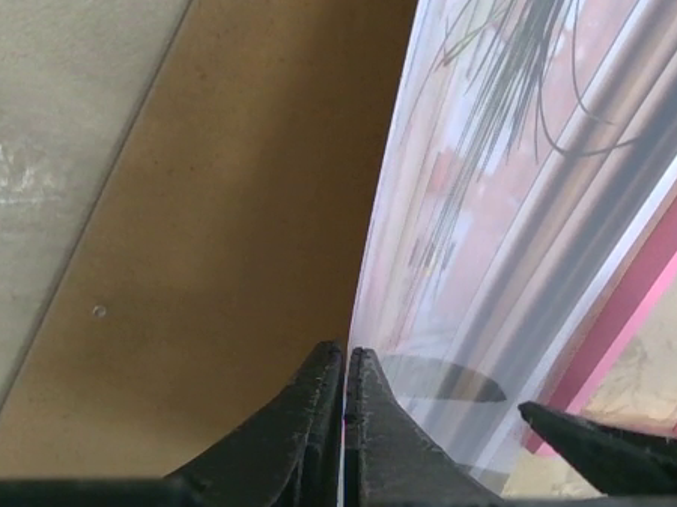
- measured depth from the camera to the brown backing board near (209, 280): 0.219 m.
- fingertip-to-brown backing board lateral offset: Left 0.050 m.
